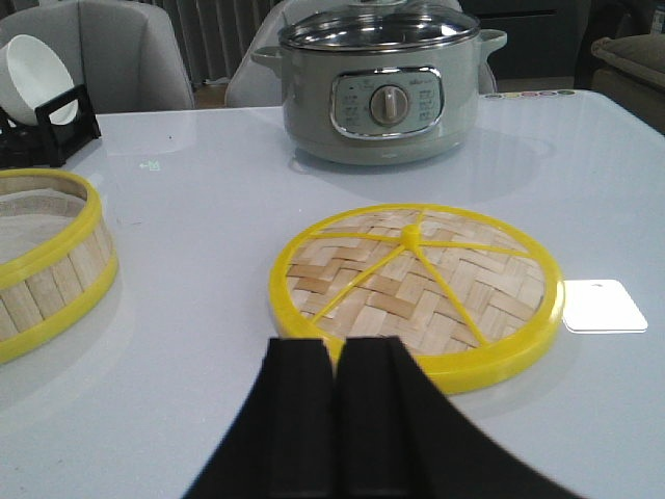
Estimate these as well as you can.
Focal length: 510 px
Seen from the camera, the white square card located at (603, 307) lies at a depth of 36.9 cm.
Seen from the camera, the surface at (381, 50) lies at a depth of 51.5 cm.
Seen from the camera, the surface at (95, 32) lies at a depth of 97.7 cm.
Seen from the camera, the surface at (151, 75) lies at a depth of 94.4 cm.
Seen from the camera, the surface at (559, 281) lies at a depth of 36.2 cm.
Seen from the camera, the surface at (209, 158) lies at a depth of 67.5 cm.
